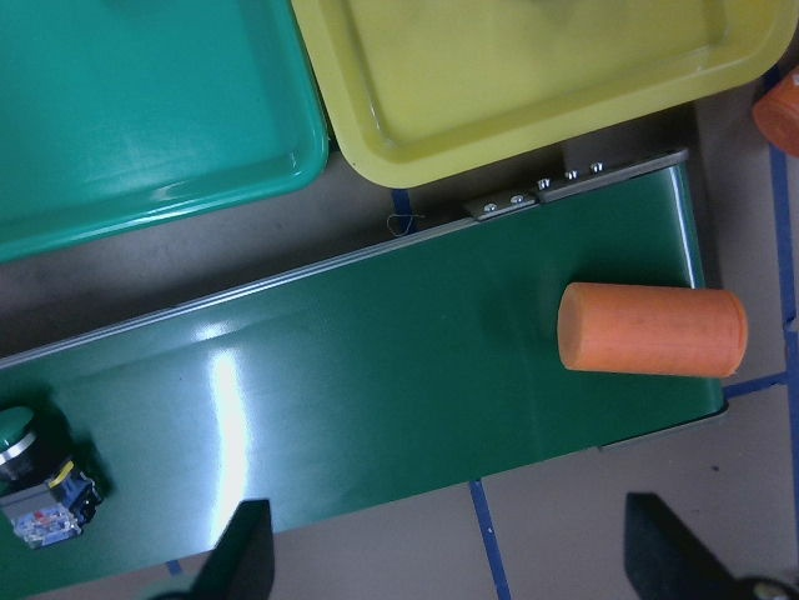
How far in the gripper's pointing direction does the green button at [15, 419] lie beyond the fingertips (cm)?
16.2 centimetres

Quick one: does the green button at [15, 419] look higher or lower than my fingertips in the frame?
Higher

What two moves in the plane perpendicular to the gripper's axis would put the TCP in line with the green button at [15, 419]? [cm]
Left: 23.0 centimetres; down: 2.7 centimetres

